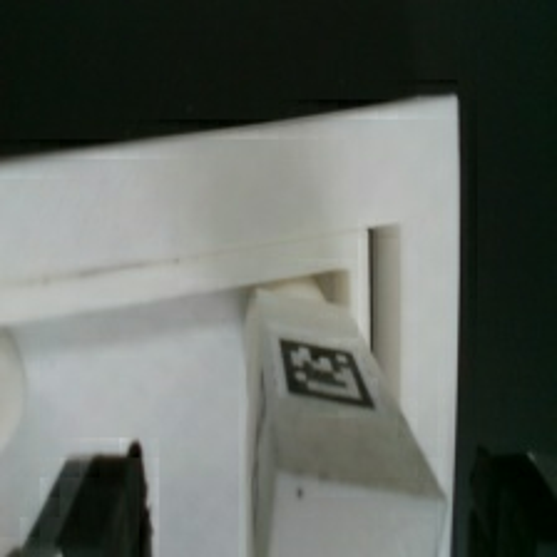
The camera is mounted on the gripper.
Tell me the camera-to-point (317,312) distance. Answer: Maybe 12.5cm.
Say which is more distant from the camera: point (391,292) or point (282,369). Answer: Point (391,292) is deeper.
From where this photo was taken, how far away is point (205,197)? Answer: I'd say 12.2cm.
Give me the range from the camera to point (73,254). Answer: Around 12.0cm.
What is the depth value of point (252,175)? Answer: 12.2cm or so.
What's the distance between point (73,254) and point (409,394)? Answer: About 11.3cm.
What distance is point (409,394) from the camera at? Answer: I'd say 13.8cm.
